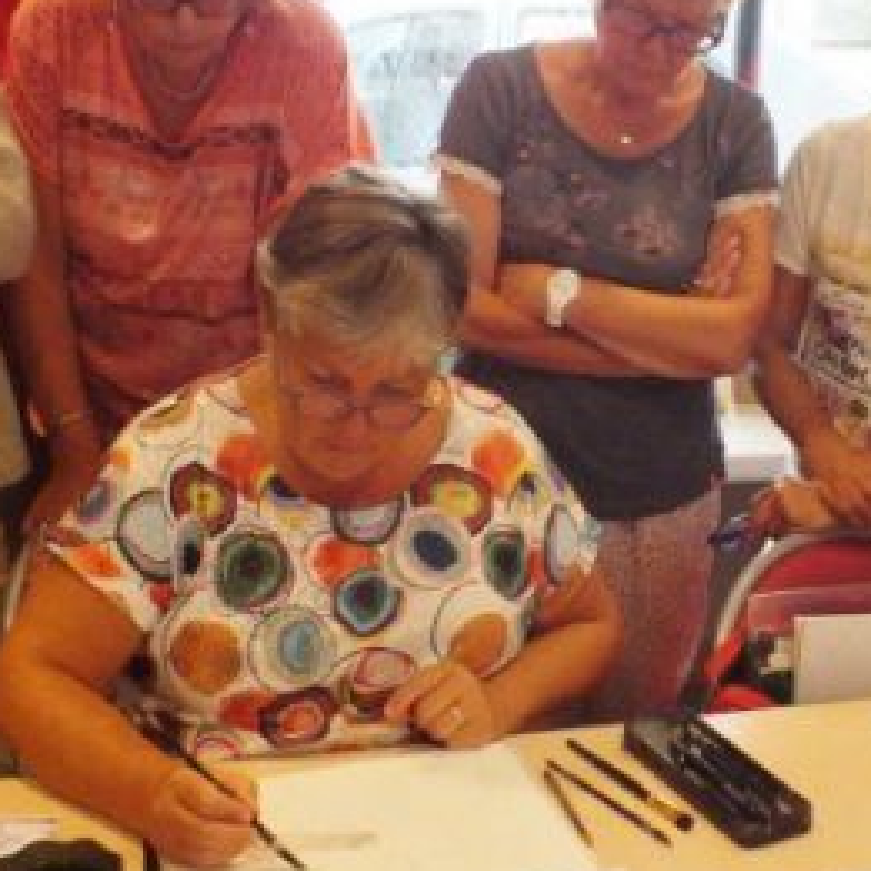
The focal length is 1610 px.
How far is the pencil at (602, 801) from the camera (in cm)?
145.4
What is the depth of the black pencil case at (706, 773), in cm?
148.5
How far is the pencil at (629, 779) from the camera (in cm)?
147.8
